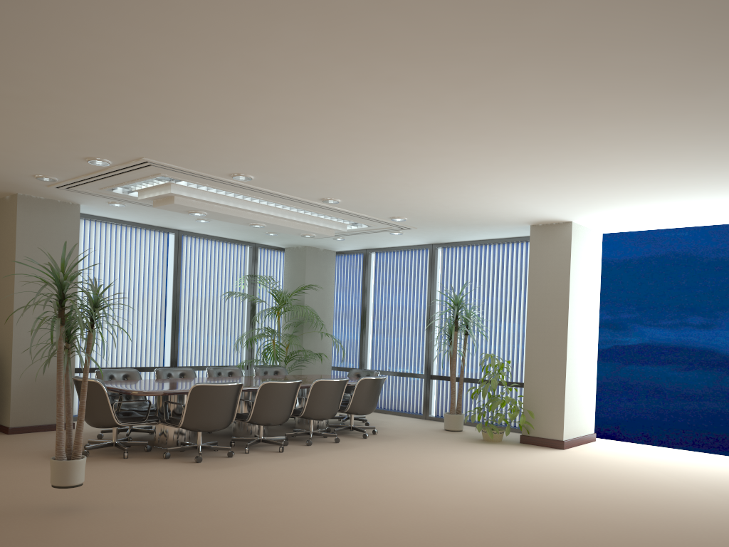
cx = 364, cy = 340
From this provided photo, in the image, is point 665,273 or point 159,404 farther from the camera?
point 665,273

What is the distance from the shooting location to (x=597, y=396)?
32.9 metres

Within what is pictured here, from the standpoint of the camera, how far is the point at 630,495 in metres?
5.98

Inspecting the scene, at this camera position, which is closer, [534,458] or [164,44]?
[164,44]

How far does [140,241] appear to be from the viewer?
1004 centimetres

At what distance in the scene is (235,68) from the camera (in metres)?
3.88

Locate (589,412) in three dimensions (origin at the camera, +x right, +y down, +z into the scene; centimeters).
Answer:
(325, 104, 904)

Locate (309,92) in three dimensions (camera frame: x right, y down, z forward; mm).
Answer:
(-371, -1664, 4224)

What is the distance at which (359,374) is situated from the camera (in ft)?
33.7

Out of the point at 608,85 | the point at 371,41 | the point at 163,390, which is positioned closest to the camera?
the point at 371,41

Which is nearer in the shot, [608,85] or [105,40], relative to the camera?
[105,40]

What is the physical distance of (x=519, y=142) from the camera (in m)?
5.11

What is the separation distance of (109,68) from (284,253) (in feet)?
27.3

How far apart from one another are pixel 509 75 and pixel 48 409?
7.19m

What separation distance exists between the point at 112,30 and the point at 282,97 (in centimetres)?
121

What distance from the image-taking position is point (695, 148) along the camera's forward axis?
5.09 metres

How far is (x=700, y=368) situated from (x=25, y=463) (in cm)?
3203

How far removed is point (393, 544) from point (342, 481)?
6.05ft

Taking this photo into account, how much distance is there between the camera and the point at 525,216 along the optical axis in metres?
8.16

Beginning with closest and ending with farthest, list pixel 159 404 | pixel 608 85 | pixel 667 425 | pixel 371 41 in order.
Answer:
pixel 371 41, pixel 608 85, pixel 159 404, pixel 667 425

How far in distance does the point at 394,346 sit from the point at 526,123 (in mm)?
7133

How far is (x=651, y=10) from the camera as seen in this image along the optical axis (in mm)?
3016

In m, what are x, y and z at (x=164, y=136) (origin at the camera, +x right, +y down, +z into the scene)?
(-1.69, -1.72, 5.31)
